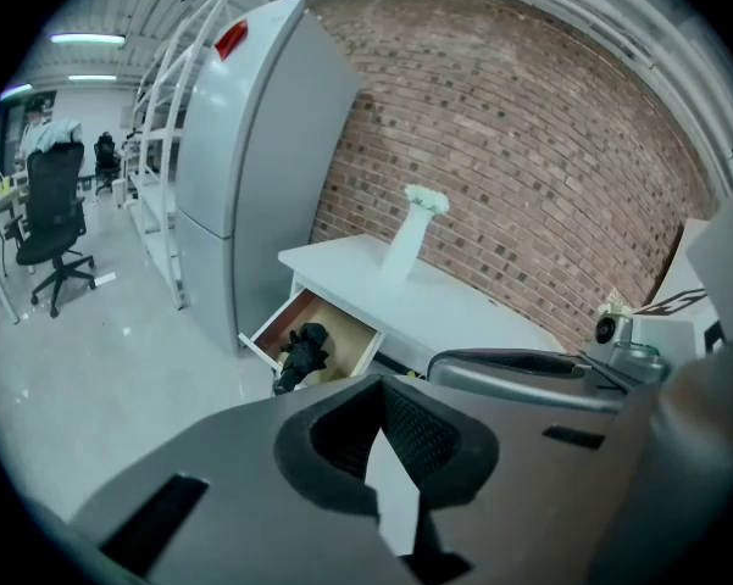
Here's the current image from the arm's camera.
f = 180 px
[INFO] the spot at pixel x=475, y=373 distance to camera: 8 centimetres.
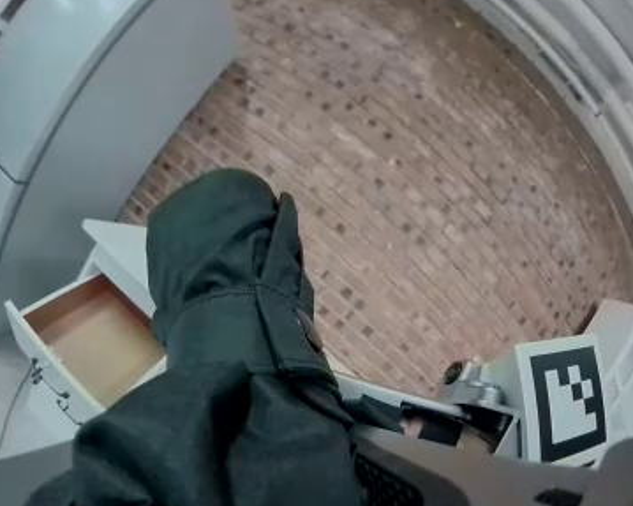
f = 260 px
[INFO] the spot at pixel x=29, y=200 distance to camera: 47 centimetres.
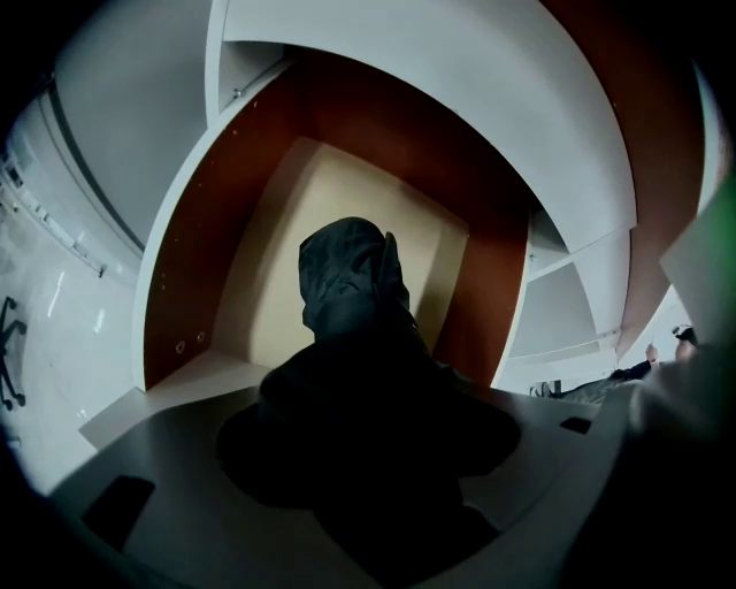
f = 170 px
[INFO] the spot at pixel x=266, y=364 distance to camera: 17 centimetres.
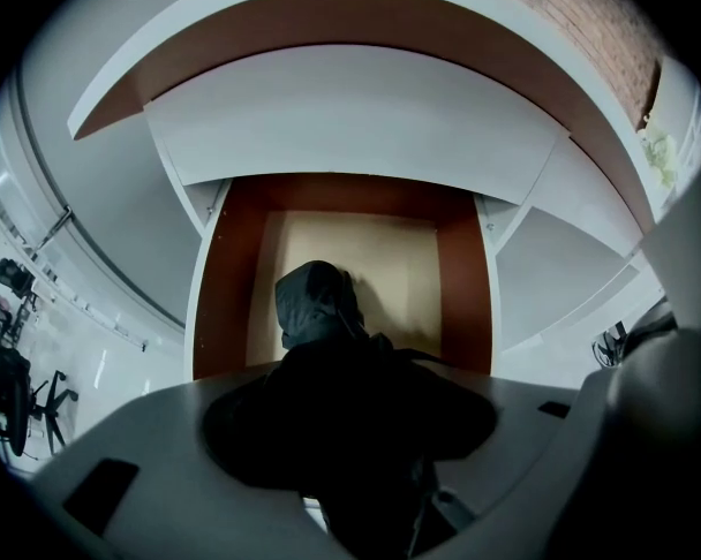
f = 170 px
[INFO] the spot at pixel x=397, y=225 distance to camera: 26 centimetres.
